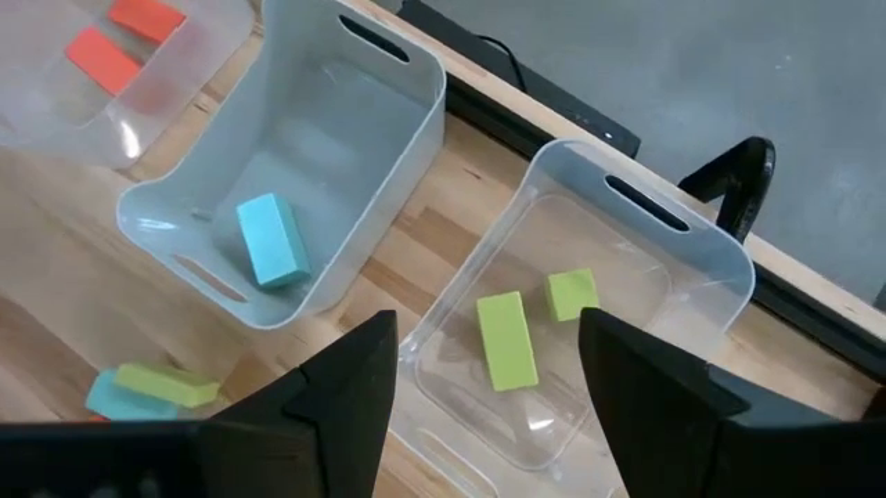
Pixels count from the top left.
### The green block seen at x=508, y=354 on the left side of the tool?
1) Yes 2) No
2)

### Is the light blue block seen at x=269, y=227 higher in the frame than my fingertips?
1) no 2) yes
2)

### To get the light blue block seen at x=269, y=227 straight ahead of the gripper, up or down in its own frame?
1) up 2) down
2)

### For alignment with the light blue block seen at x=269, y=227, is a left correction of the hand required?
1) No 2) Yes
2)

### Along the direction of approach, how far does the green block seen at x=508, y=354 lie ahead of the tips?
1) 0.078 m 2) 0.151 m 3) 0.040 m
2)

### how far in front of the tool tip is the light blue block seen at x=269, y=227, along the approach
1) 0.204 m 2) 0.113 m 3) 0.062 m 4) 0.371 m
1)

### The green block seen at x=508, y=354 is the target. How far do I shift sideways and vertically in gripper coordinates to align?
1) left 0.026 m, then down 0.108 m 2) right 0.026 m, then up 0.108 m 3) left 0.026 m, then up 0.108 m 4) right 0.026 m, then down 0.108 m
4)

